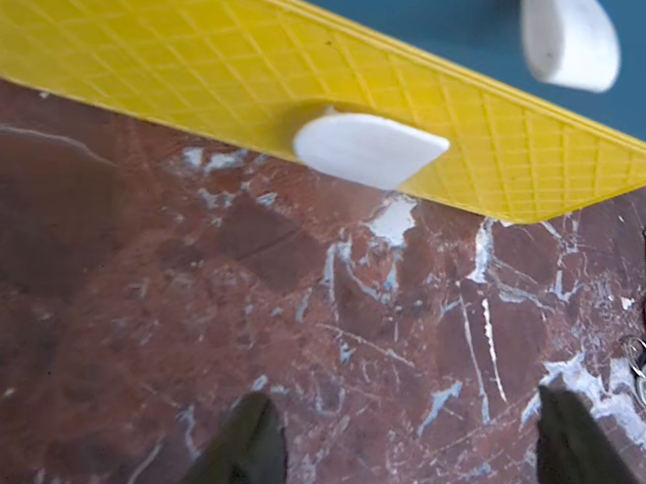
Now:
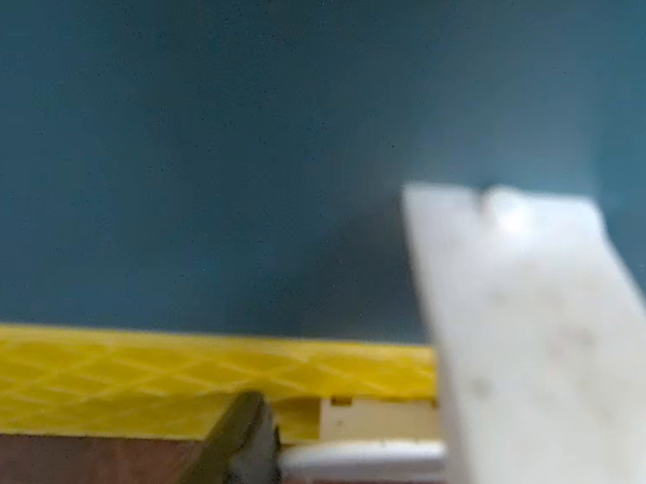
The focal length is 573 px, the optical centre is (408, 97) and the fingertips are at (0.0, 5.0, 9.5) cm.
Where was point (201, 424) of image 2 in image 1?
[224, 113]
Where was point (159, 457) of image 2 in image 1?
[163, 140]
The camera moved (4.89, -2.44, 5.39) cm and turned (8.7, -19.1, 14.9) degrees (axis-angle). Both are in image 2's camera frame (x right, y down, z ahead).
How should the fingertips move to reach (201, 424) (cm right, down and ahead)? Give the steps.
Same point in image 1: (224, 113)
Lens distortion: small
Without the rotation = (224, 113) rotated by (-8.7, 19.1, -14.9) degrees = (439, 220)
Parallax in x = 439 - 201 = 238 px
Pixels from centre = 439 - 408 = 31 px
Depth = (focal length · move right - pixels from centre · move ahead) / parallax = (573 · 4.89 - 31 · 5.39) / 238 = (2801.97 - 167.09) / 238 = 2634.88 / 238 = 11.1 cm
Right of the camera ≈ -4.0 cm
Down from the camera ≈ 5.9 cm
From the fingertips = (right, down, depth) - fingertips = (-4.0, 5.9, 11.1) - (0.0, 5.0, 9.5) = (-4.0, 0.9, 1.6) cm
Would closing now pinch that exact spot? maybe
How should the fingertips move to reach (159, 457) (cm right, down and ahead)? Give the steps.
Same point in image 1: (163, 140)
Lens distortion: small
Without the rotation = (163, 140) rotated by (-8.7, 19.1, -14.9) degrees = (391, 258)
Parallax in x = 391 - 159 = 232 px
Pixels from centre = 391 - 408 = -17 px
Depth = (focal length · move right - pixels from centre · move ahead) / parallax = (573 · 4.89 - (-17) · 5.39) / 232 = (2801.97 - (-91.63)) / 232 = 2893.6 / 232 = 12.5 cm
Right of the camera ≈ -5.4 cm
Down from the camera ≈ 7.4 cm
From the fingertips = (right, down, depth) - fingertips = (-5.4, 7.4, 12.5) - (0.0, 5.0, 9.5) = (-5.4, 2.4, 3.0) cm
Would closing now pinch that exact spot? no
